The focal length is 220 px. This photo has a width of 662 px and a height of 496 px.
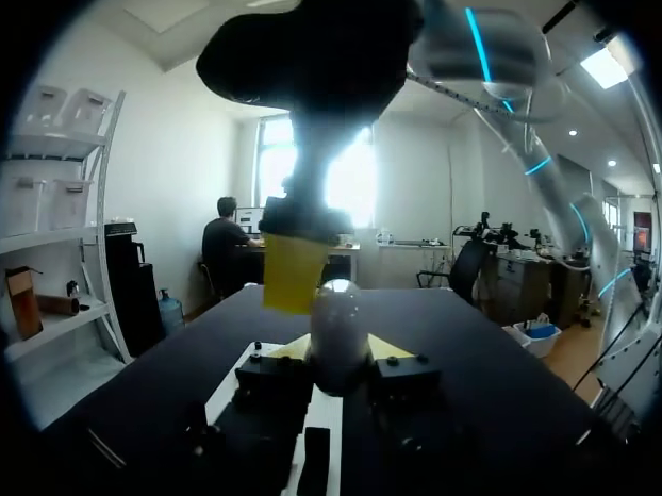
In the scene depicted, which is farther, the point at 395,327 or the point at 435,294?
the point at 435,294

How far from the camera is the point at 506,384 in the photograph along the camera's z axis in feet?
0.628

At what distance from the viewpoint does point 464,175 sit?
2664 millimetres

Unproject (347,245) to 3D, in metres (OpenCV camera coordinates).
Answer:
(0.161, -0.026, 2.193)

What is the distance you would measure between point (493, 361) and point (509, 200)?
3177 millimetres

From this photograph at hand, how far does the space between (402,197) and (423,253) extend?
779 mm

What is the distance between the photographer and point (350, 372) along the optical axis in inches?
3.31

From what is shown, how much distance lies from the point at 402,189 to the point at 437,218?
2.030ft

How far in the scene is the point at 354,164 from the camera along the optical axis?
280.2 centimetres

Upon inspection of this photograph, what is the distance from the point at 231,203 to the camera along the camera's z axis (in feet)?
6.603

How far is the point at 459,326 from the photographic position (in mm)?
394

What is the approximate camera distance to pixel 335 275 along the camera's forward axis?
2305 millimetres

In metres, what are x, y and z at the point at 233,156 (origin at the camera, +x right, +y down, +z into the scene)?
(-1.427, -1.330, 2.866)

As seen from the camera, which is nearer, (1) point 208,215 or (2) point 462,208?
(1) point 208,215

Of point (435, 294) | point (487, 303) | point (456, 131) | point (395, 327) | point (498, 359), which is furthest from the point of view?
point (456, 131)

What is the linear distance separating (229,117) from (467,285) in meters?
3.423

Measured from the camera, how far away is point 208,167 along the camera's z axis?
2.332 meters

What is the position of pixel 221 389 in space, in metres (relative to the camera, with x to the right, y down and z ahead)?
(-0.140, 0.177, 0.218)

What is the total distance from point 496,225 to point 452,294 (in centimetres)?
263.2

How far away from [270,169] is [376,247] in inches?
71.93

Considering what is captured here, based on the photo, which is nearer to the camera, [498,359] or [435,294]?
[498,359]

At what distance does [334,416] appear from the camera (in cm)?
19.0

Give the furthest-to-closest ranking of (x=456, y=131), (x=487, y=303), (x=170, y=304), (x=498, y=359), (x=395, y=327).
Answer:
(x=456, y=131), (x=487, y=303), (x=170, y=304), (x=395, y=327), (x=498, y=359)
